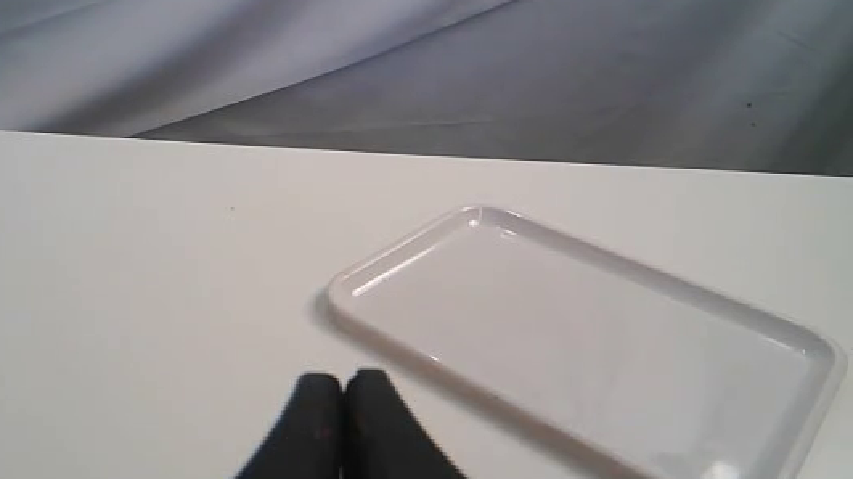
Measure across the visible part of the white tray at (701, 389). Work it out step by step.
Actual size ≈ 26.1 cm
Opposite edges: (378, 254), (810, 440)
Apparent size = √((810 − 378)² + (440 − 254)²) = 470 px
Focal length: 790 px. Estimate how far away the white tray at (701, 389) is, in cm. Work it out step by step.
Distance from the camera = focal length × actual size ÷ apparent size = 790 × 26.1 ÷ 470 = 43.9 cm
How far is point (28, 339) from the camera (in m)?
0.444
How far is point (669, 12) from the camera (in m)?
1.160
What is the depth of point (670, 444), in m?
0.399
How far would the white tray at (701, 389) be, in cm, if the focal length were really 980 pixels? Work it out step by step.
Distance from the camera = focal length × actual size ÷ apparent size = 980 × 26.1 ÷ 470 = 54.4 cm
